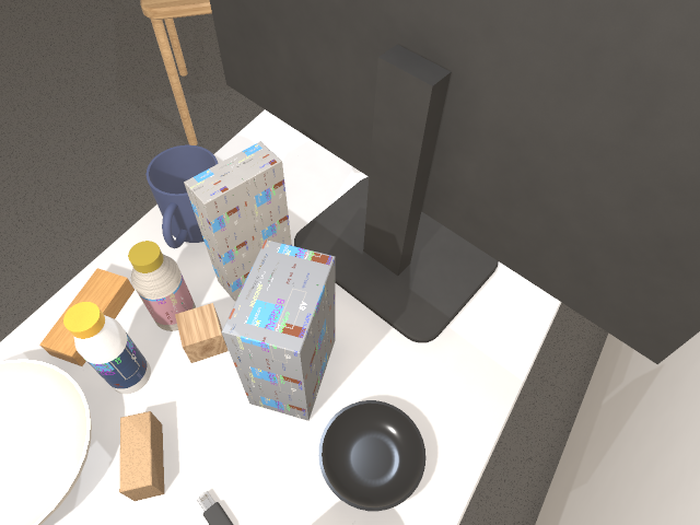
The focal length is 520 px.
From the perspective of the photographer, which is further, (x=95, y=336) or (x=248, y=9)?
(x=248, y=9)

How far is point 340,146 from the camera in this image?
0.582 metres

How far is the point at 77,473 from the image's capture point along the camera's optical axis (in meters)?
0.448

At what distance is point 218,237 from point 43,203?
1.288 m

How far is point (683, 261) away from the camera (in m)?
0.379

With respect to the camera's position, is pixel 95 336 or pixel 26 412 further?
pixel 26 412

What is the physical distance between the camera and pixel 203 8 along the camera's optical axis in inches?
52.28

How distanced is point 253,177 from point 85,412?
0.878 ft

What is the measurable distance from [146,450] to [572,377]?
3.532 feet

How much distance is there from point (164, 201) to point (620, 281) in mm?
479

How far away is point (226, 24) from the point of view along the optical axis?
0.586 metres

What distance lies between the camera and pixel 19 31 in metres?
2.022

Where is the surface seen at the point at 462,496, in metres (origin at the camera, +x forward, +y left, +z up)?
(0.494, -0.107, -0.224)

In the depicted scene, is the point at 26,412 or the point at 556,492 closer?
the point at 26,412

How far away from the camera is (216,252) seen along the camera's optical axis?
0.539 m

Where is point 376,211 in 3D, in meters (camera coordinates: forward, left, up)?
(0.566, -0.029, 0.056)

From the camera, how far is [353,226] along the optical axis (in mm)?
665
